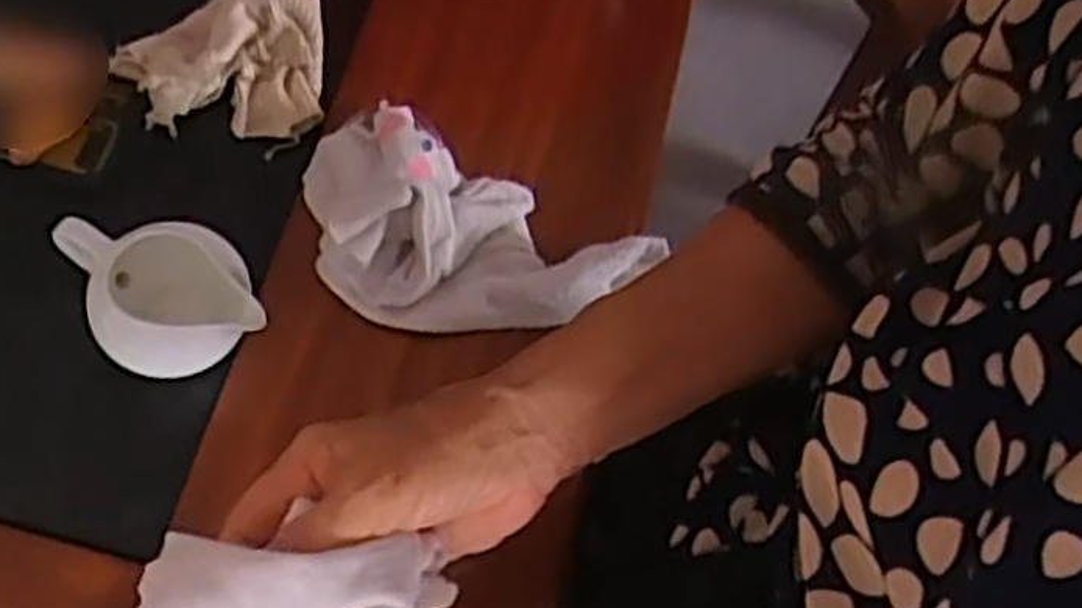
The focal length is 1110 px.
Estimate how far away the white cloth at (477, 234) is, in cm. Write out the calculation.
Edges: (321, 138), (616, 289)
Physical span ≈ 17.2 cm
Span in pixels = √((616 − 321)² + (289 − 138)²) = 331 px
Distance = focal length × physical span ÷ span in pixels = 1110 × 17.2 ÷ 331 = 57.7 cm
